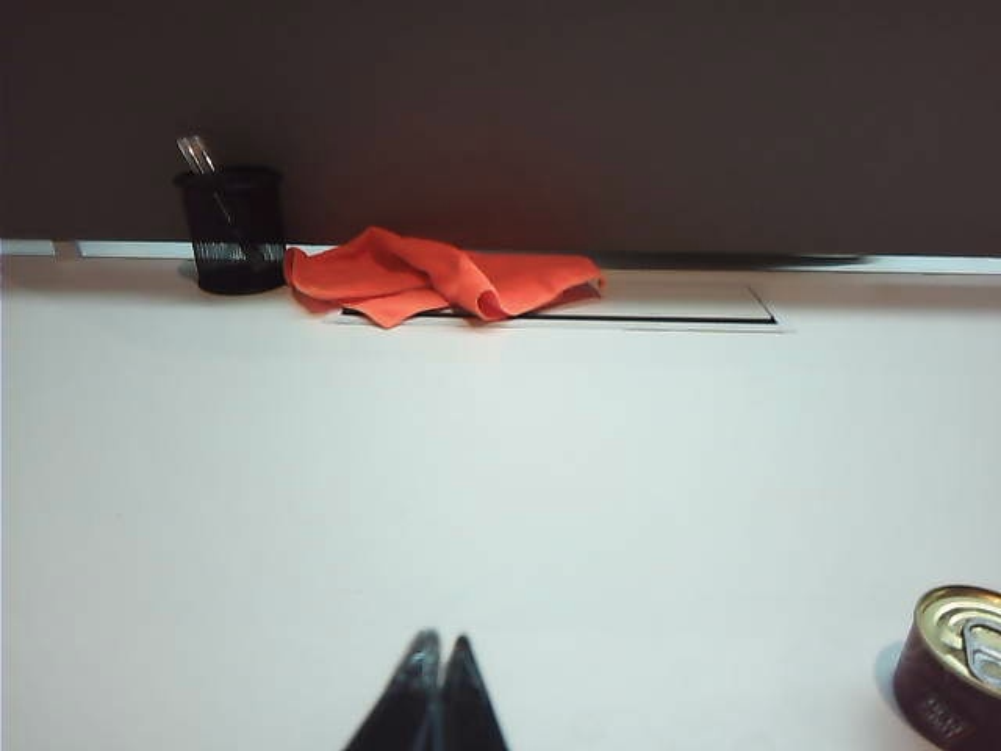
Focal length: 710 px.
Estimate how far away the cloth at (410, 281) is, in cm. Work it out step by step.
Physical size ≈ 25.9 cm
Edges: (285, 264), (555, 301)
Apparent size = √((555 − 285)² + (301 − 264)²) = 273 px
Distance from the camera = focal length × physical size ÷ apparent size = 710 × 25.9 ÷ 273 = 67.4 cm
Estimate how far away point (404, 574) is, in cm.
33.7
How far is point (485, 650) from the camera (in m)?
0.299
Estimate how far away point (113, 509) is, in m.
0.380
